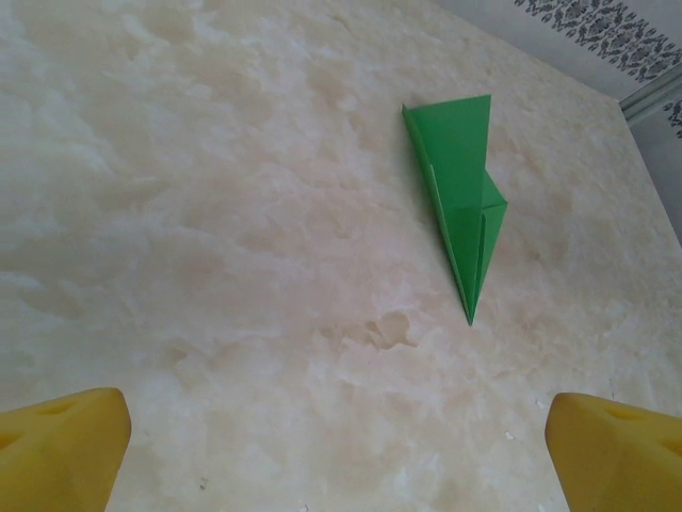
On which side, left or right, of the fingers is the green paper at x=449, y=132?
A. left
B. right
B

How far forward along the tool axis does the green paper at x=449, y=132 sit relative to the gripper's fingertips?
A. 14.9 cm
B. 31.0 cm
B

